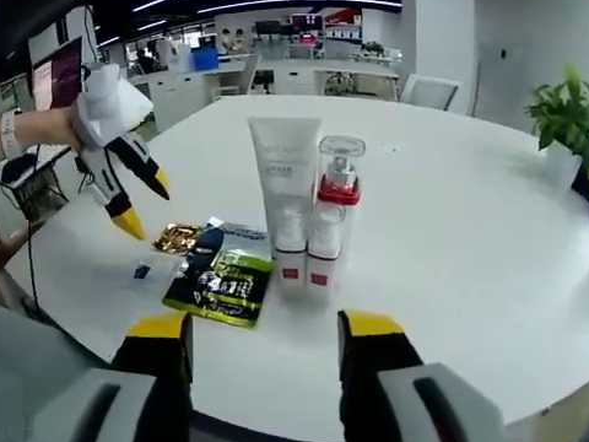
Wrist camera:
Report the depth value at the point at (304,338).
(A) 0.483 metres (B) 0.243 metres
B
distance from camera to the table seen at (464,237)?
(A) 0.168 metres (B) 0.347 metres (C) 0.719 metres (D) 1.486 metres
B
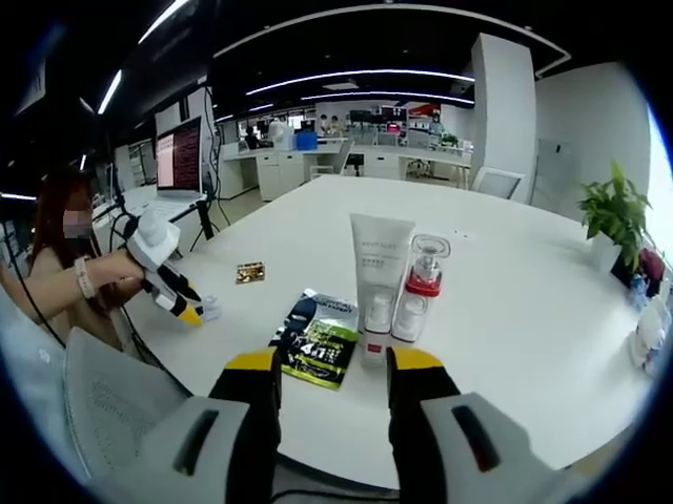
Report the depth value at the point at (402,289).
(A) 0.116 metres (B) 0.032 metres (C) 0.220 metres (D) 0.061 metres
C
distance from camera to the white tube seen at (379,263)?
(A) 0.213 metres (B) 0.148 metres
A
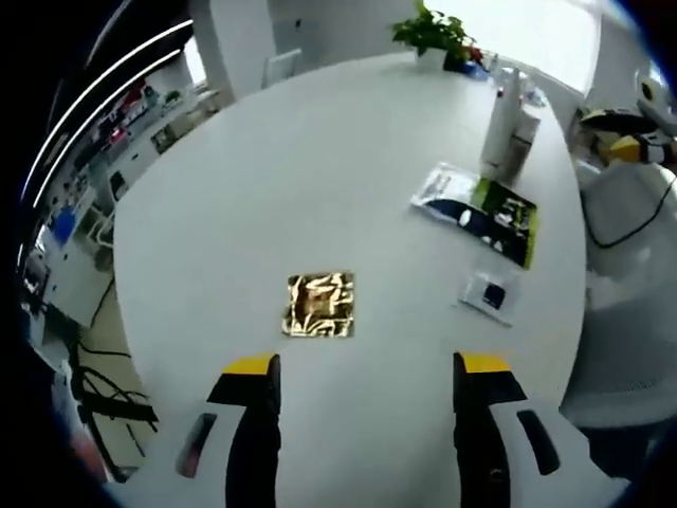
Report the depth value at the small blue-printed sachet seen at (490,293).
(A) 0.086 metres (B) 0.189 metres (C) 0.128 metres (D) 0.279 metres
B
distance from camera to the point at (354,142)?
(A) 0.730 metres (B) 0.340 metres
B
